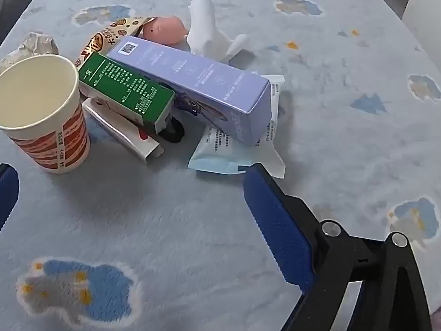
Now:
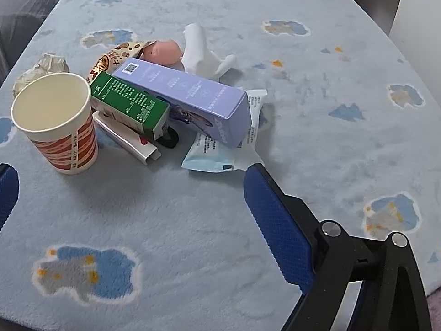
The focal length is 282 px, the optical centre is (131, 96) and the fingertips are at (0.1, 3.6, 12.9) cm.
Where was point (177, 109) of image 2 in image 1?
[183, 98]
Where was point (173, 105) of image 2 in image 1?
[179, 94]
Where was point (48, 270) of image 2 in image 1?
[34, 286]
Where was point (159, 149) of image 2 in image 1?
[162, 145]
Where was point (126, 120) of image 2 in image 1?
[123, 111]
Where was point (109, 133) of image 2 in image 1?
[103, 125]
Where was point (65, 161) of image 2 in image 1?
[51, 160]
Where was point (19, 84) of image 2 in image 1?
[1, 67]
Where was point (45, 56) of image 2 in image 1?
[31, 35]
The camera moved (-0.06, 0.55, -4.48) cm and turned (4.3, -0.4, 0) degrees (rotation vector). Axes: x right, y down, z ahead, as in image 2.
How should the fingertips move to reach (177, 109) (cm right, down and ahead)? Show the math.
In image 1: (183, 98)
Lens distortion: small
Without the rotation = (183, 98) rotated by (-4.3, 0.4, 0) degrees = (185, 119)
Disparity in y = 119 - 109 = 10 px
Pixels from centre = 119 - 96 = 23 px
Depth = (focal length · move down - pixels from centre · move ahead) / disparity = (282 · 0.55 - 23 · (-4.48)) / 10 = (155.1 - (-103.04)) / 10 = 258.14 / 10 = 25.8 cm
Right of the camera = (x - centre x) · depth / focal length = (177 - 131) · 25.8 / 282 = 4.2 cm
Down from the camera = (y - centre y) · depth / focal length = (109 - 96) · 25.8 / 282 = 1.2 cm
From the fingertips = (right, down, depth) - fingertips = (4.2, 1.2, 25.8) - (0.1, 3.6, 12.9) = (4.1, -2.4, 12.9) cm
Between the fingers? no
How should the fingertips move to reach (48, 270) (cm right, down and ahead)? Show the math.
In image 1: (34, 286)
Lens distortion: too large to triangulate
Estimated depth ≈ 19.9 cm
Right of the camera ≈ -7.1 cm
Down from the camera ≈ 14.8 cm
From the fingertips = (right, down, depth) - fingertips = (-7.1, 14.8, 19.9) - (0.1, 3.6, 12.9) = (-7.2, 11.2, 7.0) cm
Between the fingers? no
